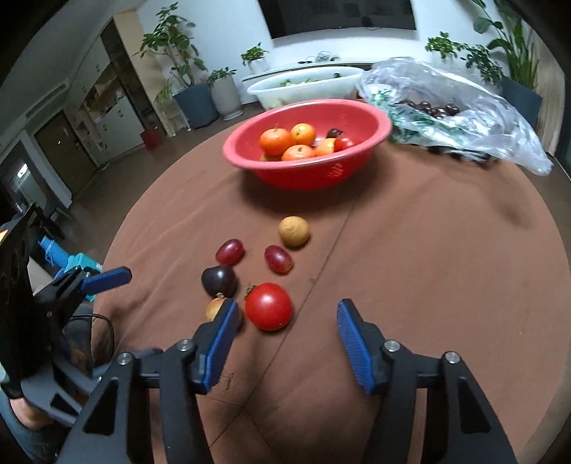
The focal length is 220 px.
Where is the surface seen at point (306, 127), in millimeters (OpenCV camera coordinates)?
(28, -166, 271)

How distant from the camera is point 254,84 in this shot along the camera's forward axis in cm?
37.6

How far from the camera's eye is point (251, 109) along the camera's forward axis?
6.804 ft

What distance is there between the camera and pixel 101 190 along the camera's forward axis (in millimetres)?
2299

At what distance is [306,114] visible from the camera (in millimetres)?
285

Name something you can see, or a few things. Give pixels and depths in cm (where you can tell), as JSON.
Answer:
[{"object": "white basin", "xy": [307, 86], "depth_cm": 26.7}, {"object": "red tomato", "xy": [268, 306], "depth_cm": 13.7}, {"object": "dark plum", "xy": [218, 280], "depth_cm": 16.3}, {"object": "clear plastic bag", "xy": [446, 107]}, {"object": "yellowish fruit", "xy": [216, 308]}, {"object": "tan round fruit", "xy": [293, 231], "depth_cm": 17.7}]

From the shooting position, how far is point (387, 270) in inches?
6.10

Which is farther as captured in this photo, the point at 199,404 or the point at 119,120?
the point at 119,120

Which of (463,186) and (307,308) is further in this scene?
(463,186)

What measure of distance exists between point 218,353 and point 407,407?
0.07 m

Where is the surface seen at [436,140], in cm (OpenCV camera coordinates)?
(17.3, -12.5, 18.7)

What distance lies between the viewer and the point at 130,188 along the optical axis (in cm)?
180.0

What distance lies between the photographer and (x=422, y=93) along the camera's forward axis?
248 mm

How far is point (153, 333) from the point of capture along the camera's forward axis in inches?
6.60

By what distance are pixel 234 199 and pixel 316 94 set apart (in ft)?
0.72

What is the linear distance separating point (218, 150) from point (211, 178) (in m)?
0.11

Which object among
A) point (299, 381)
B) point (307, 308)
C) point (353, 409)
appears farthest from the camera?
point (307, 308)

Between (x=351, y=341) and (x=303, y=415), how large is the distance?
0.07 meters
